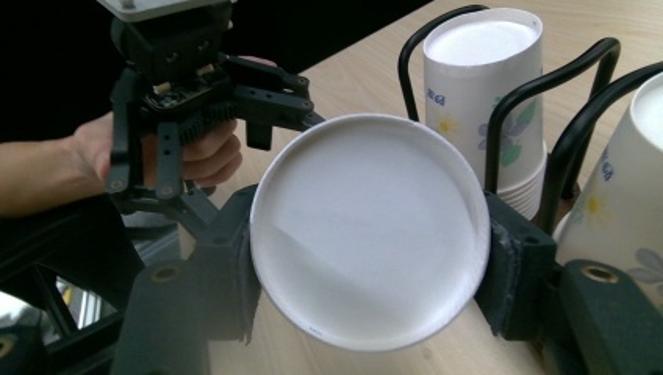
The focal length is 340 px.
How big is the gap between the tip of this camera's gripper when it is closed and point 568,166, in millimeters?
79

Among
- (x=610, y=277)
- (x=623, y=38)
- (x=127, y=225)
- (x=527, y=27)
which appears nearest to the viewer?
(x=610, y=277)

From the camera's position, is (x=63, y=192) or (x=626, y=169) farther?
(x=63, y=192)

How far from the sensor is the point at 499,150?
0.535 feet

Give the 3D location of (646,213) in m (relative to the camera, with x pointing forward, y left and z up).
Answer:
(0.100, -0.094, -0.008)

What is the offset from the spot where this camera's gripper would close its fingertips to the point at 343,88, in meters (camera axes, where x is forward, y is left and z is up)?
(0.321, -0.007, 0.132)

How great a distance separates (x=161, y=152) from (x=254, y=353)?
0.510ft

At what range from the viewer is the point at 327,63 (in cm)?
49.4

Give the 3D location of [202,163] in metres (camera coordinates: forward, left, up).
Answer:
(0.226, 0.086, 0.016)

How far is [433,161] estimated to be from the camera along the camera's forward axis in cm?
7.7

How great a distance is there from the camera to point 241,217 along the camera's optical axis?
0.08 m

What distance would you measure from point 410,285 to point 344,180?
0.03m

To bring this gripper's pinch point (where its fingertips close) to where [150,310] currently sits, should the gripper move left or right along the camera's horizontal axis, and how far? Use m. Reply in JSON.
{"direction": "left", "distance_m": 0.038}

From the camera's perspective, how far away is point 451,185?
3.05 inches

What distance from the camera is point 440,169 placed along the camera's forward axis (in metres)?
0.08

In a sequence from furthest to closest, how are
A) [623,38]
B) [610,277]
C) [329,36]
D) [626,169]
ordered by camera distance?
1. [329,36]
2. [623,38]
3. [626,169]
4. [610,277]

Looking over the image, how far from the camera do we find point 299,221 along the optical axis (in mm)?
78

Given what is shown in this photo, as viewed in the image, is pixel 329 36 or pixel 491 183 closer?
pixel 491 183

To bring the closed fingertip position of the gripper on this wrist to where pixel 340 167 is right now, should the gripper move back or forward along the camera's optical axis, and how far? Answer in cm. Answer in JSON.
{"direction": "back", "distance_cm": 3.5}

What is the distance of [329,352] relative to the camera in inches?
8.83

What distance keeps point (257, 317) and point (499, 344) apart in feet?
0.54

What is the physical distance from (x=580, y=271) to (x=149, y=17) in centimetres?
18.1

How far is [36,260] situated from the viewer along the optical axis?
36.4 cm

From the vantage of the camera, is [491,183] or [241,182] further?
[241,182]

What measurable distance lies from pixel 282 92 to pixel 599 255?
183 millimetres

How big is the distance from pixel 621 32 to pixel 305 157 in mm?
414

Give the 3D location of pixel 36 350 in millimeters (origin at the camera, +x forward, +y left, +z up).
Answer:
(59, 51, -28)
